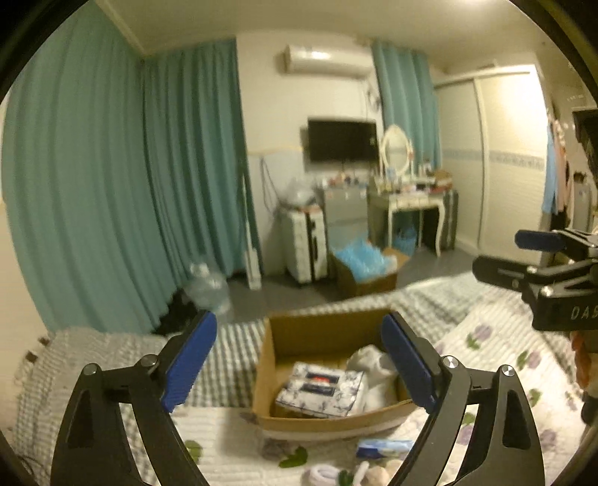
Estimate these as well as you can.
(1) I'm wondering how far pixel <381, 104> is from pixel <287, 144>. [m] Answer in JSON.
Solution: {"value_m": 1.1}
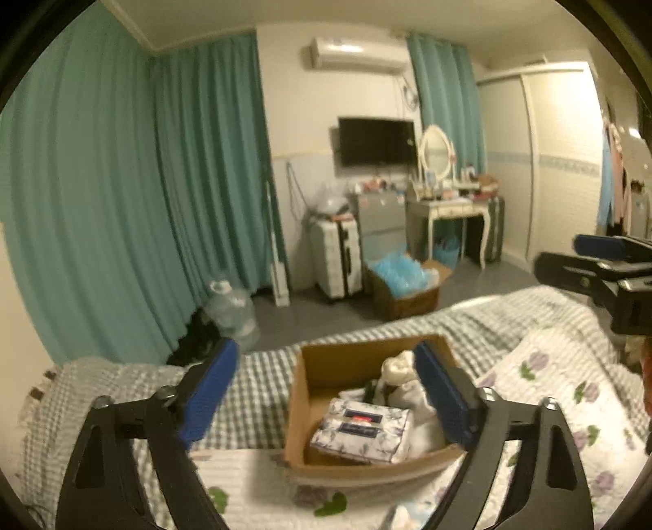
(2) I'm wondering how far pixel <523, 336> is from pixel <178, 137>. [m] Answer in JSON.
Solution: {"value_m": 2.3}
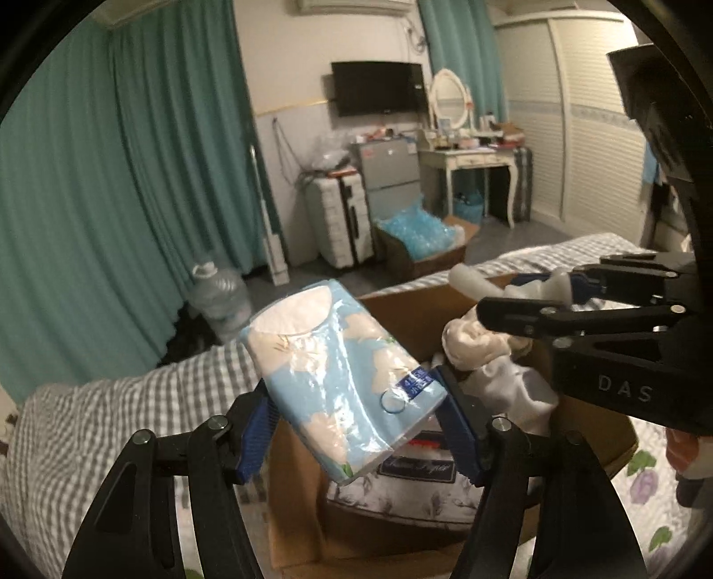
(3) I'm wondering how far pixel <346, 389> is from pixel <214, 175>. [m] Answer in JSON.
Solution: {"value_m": 1.9}
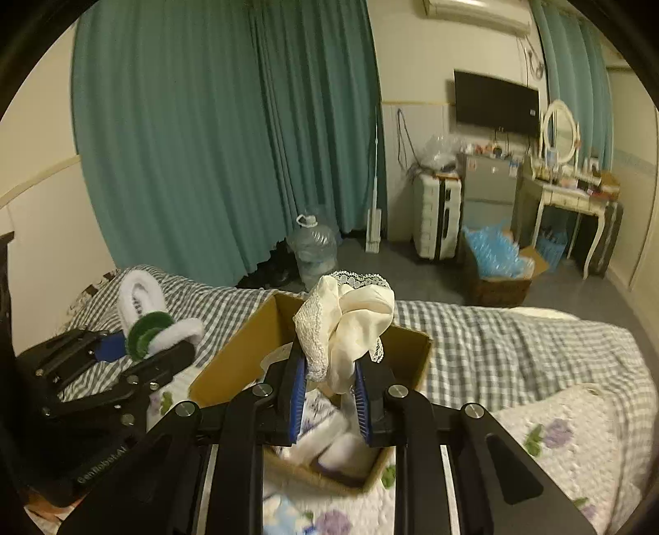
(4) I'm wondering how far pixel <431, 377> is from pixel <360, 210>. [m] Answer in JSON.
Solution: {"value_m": 1.9}
